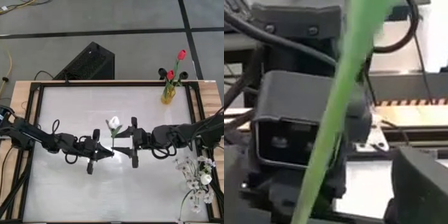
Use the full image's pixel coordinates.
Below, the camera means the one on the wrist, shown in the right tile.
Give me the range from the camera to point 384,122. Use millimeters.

About 707 mm.

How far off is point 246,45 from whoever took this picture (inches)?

That's 34.8 in.

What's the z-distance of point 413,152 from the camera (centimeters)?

Looks like 10.4 cm.

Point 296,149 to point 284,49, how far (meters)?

It's about 0.074 m.

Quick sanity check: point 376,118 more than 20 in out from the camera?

Yes.

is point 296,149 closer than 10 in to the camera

Yes.

